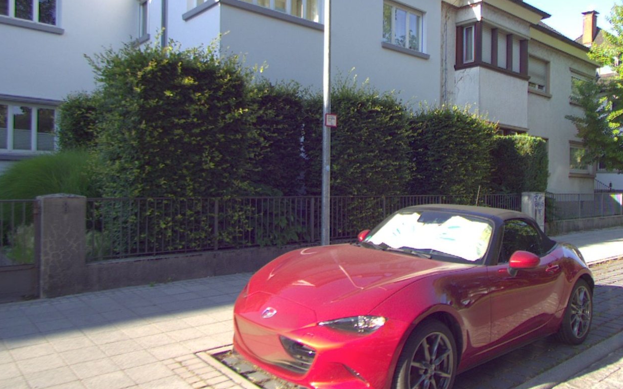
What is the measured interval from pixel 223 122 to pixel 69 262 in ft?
8.80

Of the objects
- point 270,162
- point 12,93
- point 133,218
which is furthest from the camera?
point 12,93

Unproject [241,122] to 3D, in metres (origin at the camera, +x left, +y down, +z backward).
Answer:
(1.20, -1.21, -8.58)

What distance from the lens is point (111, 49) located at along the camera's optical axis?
652cm

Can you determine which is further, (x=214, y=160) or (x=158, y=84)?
(x=214, y=160)

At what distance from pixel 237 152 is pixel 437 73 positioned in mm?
9513

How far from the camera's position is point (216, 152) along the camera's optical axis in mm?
6918

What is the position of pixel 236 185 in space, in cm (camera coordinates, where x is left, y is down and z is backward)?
(109, -12, -730)

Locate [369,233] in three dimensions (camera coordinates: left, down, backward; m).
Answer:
(-0.57, 0.36, -4.94)

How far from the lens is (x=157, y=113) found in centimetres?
646

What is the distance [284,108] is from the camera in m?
9.04

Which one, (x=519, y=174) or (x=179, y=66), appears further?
(x=519, y=174)

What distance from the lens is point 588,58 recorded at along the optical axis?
22471 millimetres

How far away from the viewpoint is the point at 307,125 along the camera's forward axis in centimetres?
958

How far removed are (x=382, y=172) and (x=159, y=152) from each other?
442cm

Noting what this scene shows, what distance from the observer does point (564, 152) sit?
21.1 m

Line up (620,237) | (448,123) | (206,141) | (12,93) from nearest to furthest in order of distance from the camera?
(206,141)
(448,123)
(12,93)
(620,237)

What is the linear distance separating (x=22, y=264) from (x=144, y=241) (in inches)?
57.8

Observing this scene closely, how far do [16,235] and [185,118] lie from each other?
7.95ft

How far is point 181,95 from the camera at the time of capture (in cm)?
665

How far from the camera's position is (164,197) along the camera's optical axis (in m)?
6.64

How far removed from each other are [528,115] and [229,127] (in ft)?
43.8

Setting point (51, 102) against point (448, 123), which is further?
point (51, 102)
